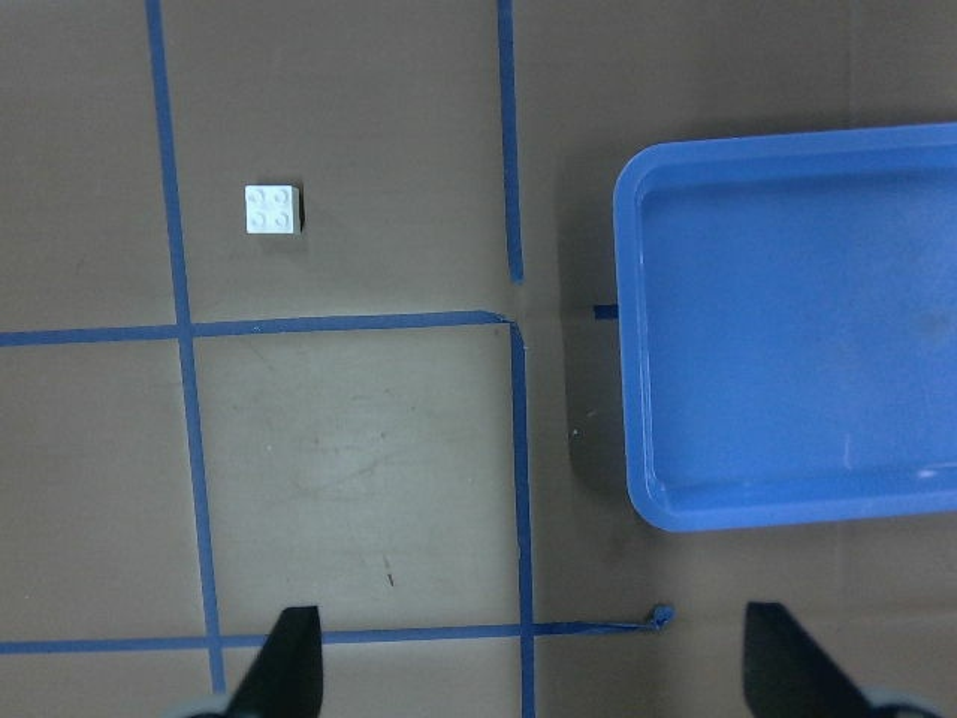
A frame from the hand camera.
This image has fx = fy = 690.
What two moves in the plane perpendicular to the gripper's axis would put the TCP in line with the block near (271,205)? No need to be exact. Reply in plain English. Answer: The offset is 0.16m left and 0.13m up.
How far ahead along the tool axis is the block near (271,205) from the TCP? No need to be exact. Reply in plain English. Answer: The block near (271,205): 0.33m.
